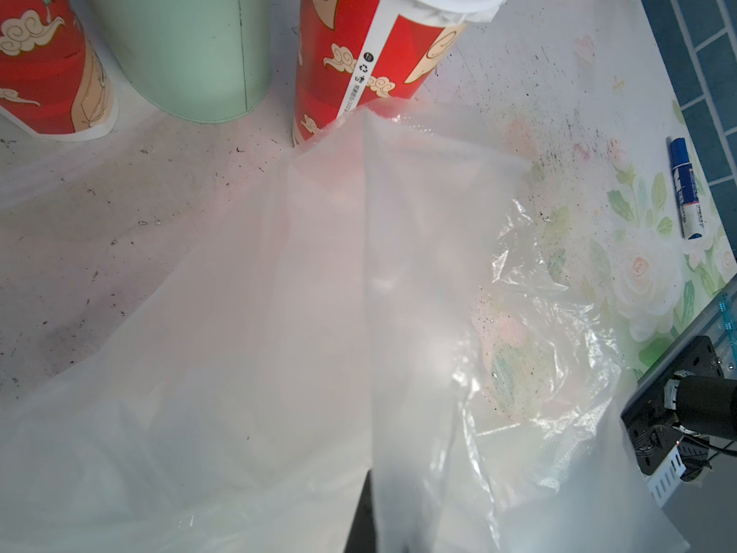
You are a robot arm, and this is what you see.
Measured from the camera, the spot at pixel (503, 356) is 30 cm away.
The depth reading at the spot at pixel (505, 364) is 30 cm.
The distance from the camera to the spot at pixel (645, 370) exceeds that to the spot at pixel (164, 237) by 14 cm.
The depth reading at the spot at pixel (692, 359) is 39 cm.
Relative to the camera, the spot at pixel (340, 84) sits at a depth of 17 cm.
